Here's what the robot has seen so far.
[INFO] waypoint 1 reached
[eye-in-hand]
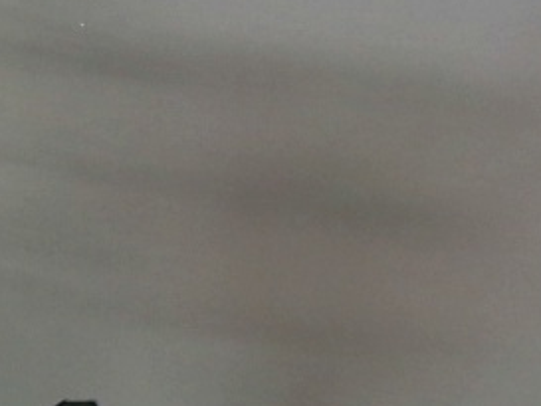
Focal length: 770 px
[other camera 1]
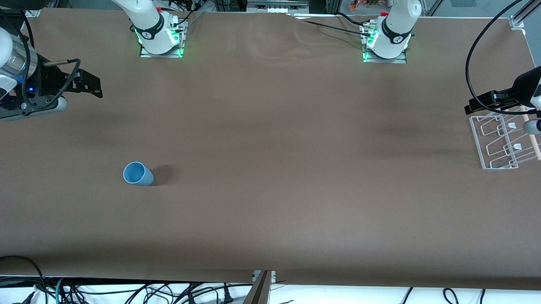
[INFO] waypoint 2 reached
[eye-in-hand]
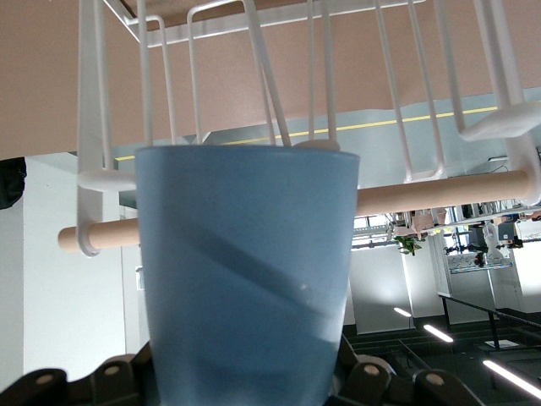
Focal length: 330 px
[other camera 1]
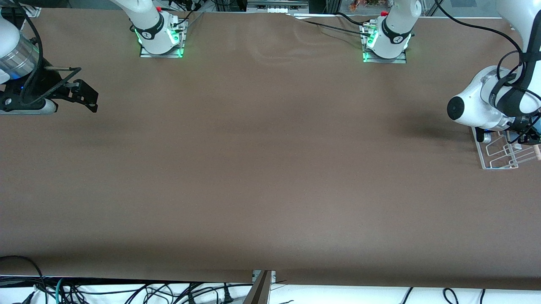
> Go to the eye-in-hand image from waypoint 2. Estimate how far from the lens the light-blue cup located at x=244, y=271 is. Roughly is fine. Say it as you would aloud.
Nine centimetres.
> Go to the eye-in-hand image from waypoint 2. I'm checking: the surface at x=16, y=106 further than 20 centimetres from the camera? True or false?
True.
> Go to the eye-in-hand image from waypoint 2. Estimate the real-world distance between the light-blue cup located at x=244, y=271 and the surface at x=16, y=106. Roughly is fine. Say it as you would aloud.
Forty centimetres.
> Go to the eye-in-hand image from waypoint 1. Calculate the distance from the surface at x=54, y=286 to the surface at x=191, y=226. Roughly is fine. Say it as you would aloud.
Twelve centimetres.
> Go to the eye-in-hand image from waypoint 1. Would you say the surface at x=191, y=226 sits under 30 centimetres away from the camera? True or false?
False.
